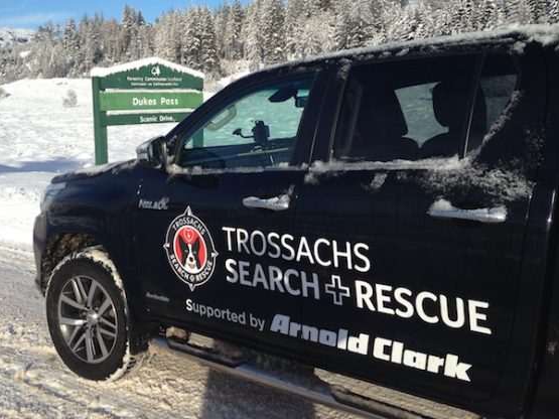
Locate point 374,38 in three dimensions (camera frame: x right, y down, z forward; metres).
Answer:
(8.23, -14.86, 51.17)

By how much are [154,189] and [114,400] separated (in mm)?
1218

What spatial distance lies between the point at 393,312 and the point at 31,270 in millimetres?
4609

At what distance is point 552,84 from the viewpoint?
2.18 metres

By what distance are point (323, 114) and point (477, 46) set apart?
2.46 feet

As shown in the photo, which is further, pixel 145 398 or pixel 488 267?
pixel 145 398

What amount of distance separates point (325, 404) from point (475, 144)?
1.32 meters

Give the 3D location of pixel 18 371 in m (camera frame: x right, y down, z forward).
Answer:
(-1.62, 1.00, 3.60)

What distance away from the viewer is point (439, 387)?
2.29 m

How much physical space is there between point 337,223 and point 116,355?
170 centimetres

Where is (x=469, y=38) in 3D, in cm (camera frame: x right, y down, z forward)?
(79, -71, 246)

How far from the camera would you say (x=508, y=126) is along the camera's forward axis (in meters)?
2.23

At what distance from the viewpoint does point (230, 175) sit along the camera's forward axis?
3.03 m

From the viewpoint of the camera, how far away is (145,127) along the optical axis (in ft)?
78.5

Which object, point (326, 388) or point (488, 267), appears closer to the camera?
point (488, 267)

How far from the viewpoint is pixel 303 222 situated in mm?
2610

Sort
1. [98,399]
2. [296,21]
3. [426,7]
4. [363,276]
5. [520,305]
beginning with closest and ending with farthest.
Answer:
[520,305] < [363,276] < [98,399] < [426,7] < [296,21]

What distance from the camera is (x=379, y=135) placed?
2703 mm

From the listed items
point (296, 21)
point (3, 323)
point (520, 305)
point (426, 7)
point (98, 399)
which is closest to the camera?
point (520, 305)

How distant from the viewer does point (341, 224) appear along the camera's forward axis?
2.49 m

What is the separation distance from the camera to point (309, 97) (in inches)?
114

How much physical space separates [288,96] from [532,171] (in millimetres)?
1379

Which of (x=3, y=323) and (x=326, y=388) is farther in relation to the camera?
(x=3, y=323)
